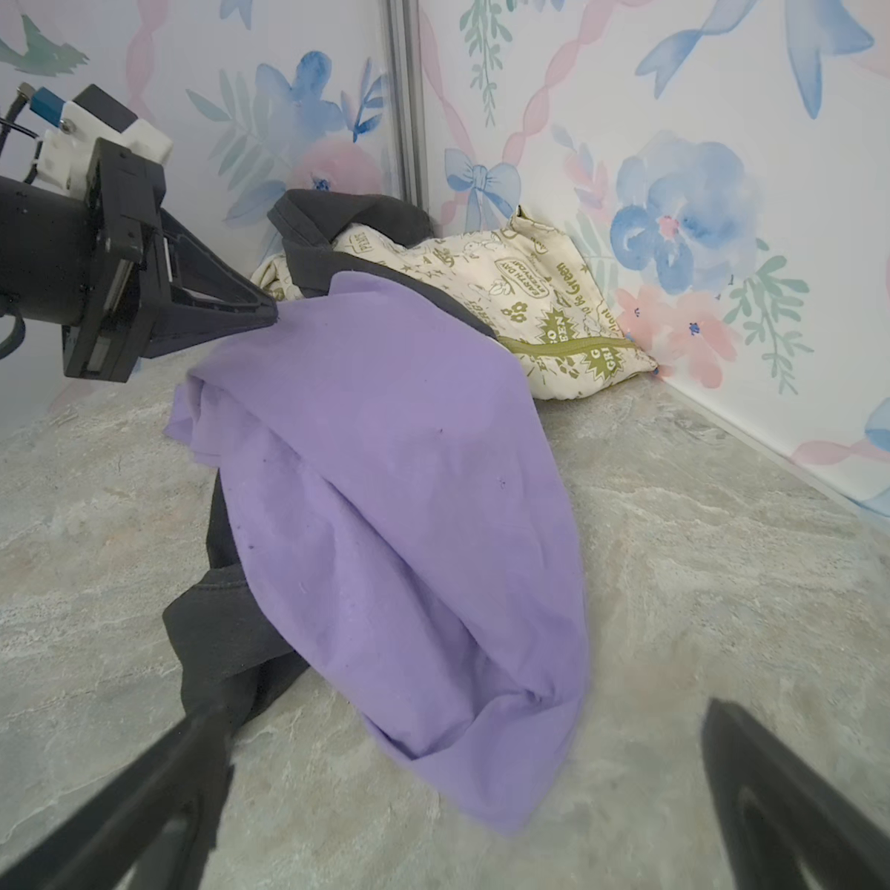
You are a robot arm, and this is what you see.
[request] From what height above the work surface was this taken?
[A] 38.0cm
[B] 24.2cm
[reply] [A] 38.0cm
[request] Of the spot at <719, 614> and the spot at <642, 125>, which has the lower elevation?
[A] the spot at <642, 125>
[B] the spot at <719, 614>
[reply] [B] the spot at <719, 614>
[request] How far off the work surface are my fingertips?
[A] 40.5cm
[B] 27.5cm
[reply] [B] 27.5cm
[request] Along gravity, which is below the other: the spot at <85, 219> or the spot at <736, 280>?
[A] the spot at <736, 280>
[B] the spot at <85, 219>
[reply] [A] the spot at <736, 280>
